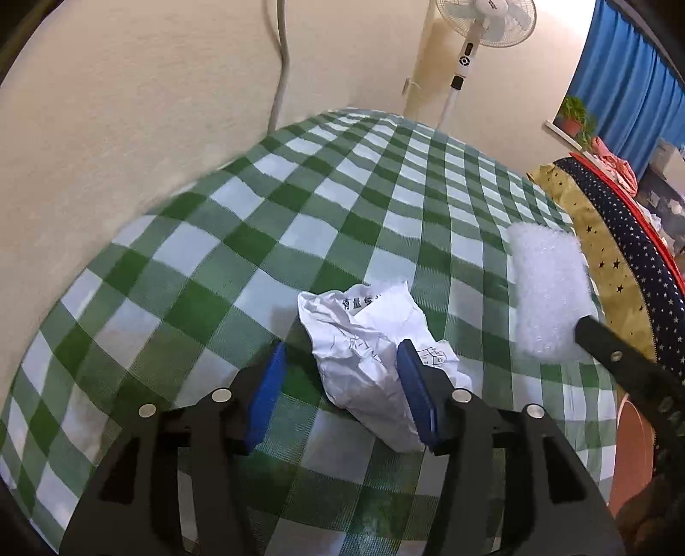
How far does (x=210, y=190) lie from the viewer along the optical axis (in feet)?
0.521

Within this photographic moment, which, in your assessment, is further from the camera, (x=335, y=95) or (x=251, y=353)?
(x=335, y=95)

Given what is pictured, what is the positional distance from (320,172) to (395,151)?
149mm

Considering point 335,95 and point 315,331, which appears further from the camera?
point 335,95

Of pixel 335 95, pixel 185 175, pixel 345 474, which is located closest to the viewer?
pixel 345 474

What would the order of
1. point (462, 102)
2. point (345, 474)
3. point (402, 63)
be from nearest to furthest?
point (345, 474)
point (402, 63)
point (462, 102)

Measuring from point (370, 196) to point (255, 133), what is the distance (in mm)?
153

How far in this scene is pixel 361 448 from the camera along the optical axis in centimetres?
10.4

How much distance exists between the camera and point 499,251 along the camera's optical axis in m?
0.216

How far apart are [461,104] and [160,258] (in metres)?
1.473

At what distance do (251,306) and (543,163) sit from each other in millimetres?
1659

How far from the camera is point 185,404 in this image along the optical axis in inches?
3.53

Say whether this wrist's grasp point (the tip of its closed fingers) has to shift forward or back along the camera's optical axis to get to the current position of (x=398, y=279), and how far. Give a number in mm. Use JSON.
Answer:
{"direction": "forward", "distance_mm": 38}

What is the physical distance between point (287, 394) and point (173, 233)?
113 mm

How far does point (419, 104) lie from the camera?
1139 mm

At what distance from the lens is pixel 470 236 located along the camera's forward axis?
0.725 ft

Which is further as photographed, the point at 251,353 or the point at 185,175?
the point at 185,175

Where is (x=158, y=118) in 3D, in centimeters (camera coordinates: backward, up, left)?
(-12.6, 11.4, 13.1)

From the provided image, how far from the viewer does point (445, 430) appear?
0.061 meters

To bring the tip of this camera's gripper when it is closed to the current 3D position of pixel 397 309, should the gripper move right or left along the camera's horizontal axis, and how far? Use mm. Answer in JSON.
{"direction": "right", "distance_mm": 29}

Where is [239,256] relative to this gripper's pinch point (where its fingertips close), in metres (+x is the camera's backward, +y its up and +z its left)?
(-0.011, 0.048, 0.058)

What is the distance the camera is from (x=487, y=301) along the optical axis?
7.02 inches

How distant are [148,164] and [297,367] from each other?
17.6cm

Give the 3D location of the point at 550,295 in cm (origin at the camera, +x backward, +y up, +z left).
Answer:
(-11.9, -0.9, -12.1)

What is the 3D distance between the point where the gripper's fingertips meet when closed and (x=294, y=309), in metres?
0.033

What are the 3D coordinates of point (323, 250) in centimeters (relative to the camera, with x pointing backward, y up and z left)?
(-16.8, 1.8, 1.2)

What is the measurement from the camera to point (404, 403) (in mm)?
105
